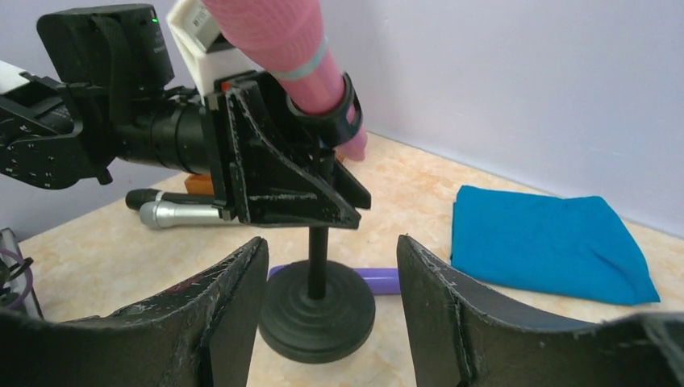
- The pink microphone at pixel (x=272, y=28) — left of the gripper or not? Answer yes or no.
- yes
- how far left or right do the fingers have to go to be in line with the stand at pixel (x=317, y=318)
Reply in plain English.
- 2 cm left, roughly.
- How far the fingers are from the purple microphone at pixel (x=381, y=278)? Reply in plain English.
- 31 cm in a straight line.
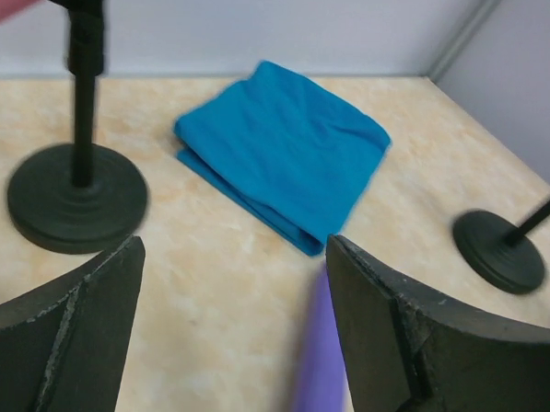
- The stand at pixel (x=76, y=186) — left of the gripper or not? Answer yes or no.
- yes
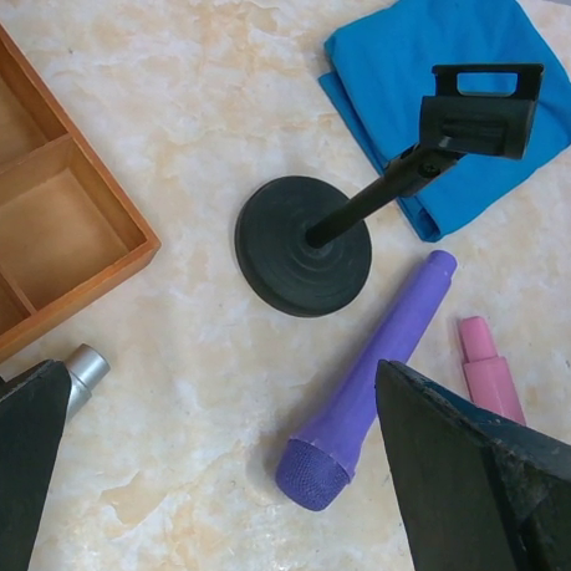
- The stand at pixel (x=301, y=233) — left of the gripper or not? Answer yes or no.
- no
